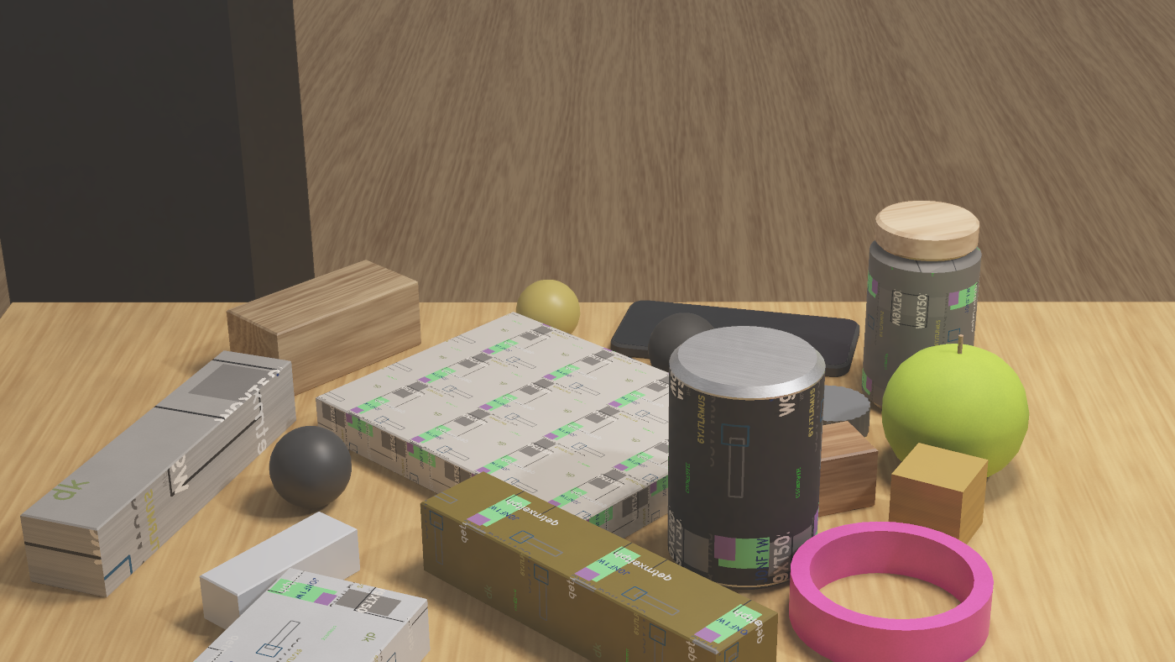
the ball at (310, 466) width estimate	4.1 cm
estimated depth of the box at (585, 581)	83.3 cm
3D dist the box at (585, 581) to the ball at (310, 466)	18.7 cm
